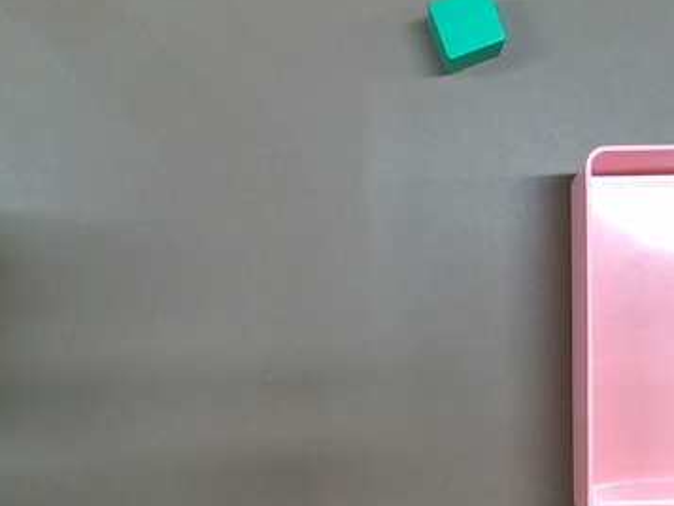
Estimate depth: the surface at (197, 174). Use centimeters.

Approximately 66.9 centimeters

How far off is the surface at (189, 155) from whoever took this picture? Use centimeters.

Approximately 67.0 centimeters

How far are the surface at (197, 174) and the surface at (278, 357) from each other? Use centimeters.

Approximately 17.7 centimeters

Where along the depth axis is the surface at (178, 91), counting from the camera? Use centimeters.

Approximately 67.0 centimeters

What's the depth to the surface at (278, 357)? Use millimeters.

Approximately 660 millimeters

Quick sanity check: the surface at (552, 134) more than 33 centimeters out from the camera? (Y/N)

Y

